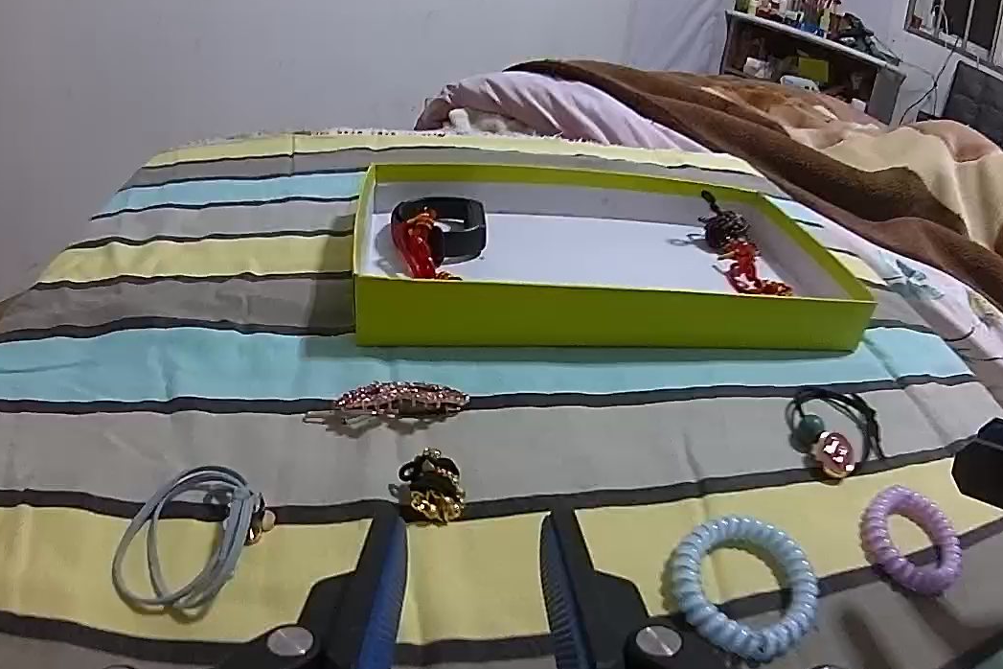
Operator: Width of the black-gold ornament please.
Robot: ~2.2 cm.
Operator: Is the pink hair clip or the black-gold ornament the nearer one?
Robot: The black-gold ornament.
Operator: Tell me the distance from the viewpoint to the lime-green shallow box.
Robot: ~25.4 cm.
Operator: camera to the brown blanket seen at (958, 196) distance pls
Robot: ~62.1 cm.
